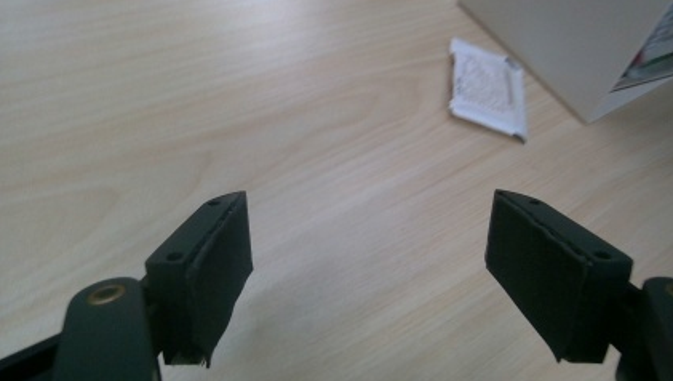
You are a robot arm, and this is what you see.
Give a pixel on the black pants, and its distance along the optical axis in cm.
not visible
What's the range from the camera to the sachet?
21.1 cm
